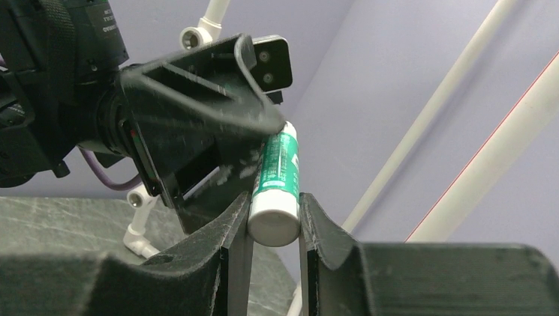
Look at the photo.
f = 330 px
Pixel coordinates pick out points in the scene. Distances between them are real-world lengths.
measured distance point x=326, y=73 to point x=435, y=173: 390 millimeters.
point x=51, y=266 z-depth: 34 millimeters.
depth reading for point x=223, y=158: 198 millimeters.
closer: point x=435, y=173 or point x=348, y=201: Point x=435, y=173.
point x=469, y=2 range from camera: 592 millimeters.
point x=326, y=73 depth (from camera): 850 millimeters.
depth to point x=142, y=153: 177 millimeters.
